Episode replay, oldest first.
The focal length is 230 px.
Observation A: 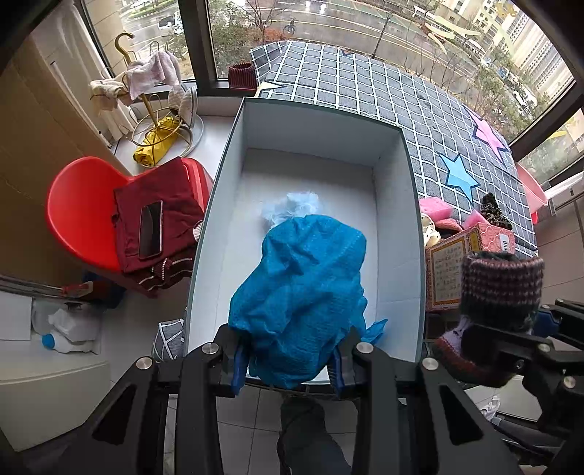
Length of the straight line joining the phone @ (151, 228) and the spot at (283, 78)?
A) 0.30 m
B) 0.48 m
B
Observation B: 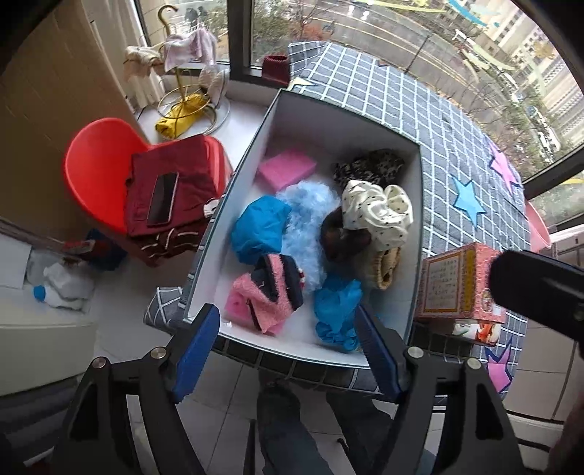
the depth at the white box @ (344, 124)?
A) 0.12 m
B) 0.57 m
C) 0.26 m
C
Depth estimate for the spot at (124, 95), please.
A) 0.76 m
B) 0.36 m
A
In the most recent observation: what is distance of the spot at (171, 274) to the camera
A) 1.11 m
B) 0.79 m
B
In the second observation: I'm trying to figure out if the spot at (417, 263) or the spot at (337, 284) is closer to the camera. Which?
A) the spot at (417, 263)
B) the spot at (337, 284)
A
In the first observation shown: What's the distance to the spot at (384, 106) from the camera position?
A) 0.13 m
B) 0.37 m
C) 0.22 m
B
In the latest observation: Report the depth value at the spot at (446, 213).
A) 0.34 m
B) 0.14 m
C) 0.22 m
A
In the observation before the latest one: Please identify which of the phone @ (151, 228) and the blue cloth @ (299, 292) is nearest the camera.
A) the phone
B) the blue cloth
B
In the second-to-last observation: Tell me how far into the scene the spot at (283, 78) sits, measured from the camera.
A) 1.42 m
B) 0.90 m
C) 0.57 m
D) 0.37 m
D
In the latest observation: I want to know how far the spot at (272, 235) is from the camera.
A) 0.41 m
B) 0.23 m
B
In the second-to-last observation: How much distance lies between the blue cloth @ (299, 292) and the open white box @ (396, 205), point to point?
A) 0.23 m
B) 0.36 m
A
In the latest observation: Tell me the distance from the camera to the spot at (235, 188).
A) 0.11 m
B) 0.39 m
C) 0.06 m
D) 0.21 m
D
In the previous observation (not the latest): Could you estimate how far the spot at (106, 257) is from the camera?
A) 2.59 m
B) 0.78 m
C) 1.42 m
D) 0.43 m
D
